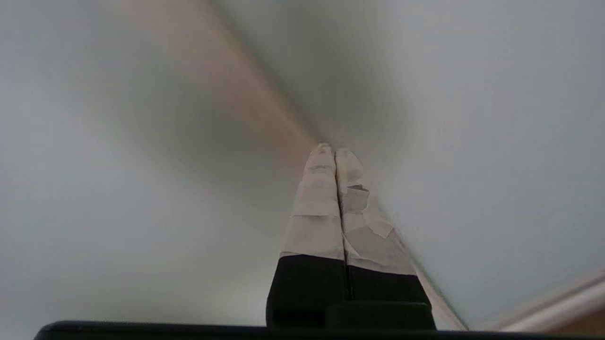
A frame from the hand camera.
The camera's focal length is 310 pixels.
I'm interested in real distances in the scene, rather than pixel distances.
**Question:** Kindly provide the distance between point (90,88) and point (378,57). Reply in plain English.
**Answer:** About 224 mm, straight-line.

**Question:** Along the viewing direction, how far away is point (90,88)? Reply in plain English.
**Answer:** The camera is 227 mm from point (90,88).

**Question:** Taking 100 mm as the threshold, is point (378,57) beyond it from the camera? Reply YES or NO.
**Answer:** YES

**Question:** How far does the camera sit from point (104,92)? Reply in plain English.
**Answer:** Estimated at 228 mm.

